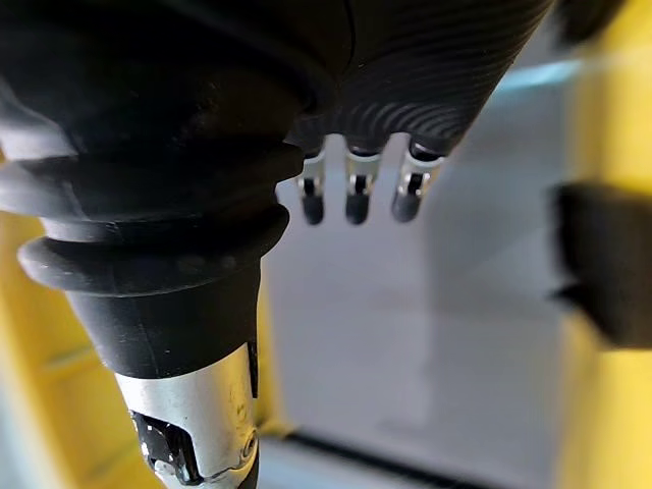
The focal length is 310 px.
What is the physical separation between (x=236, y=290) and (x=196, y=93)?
0.043 m

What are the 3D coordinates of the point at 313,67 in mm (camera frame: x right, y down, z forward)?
(-1, -37, 60)

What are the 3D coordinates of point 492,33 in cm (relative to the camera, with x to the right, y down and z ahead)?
(4.2, -5.4, 7.3)

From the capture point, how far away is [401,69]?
0.260ft

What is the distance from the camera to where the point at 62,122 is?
0.046 m

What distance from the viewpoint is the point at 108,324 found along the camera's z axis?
0.220 ft

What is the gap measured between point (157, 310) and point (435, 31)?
0.291ft

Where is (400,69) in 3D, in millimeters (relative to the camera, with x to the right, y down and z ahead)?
(22, -48, 80)

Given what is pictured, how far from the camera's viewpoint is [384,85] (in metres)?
0.084

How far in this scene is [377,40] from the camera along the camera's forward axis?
7.0 cm

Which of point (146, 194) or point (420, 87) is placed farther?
point (420, 87)

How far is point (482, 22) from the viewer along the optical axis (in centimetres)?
7.1

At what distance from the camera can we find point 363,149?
0.143m

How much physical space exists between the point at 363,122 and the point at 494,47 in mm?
39

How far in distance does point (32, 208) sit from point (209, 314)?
3.8cm

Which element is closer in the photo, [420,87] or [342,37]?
[342,37]

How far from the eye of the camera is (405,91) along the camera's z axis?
8.7 centimetres

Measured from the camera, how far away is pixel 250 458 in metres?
0.093

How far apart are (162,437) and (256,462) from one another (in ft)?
0.164

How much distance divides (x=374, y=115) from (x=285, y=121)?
1.67 inches

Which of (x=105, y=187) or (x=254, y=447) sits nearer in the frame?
(x=105, y=187)
